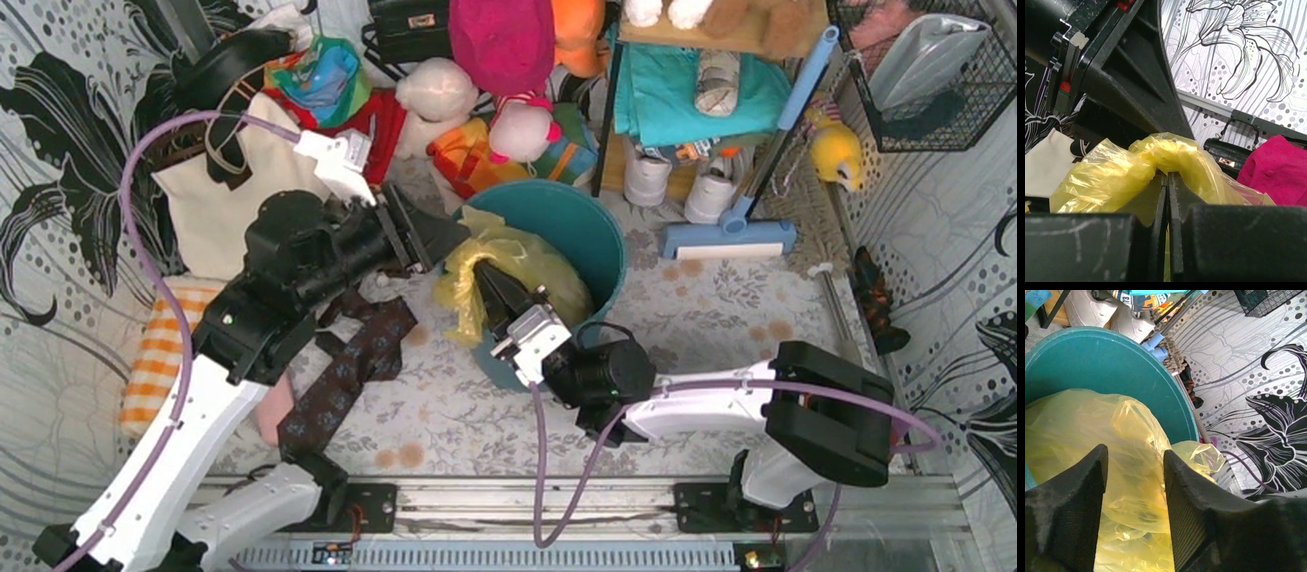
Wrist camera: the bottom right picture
How far are the gripper fingertips from the teal bin near <1094, 355>? No need to be exact. Answer: The gap is 21 cm.
camera to the bag near <1119, 460> distance pls
No need to be exact. Answer: It's roughly 18 cm from the lens.
How big is the sideways gap from the hand to the bag near <1119, 460>, and which way? No need to be exact. Answer: Roughly 1 cm left.
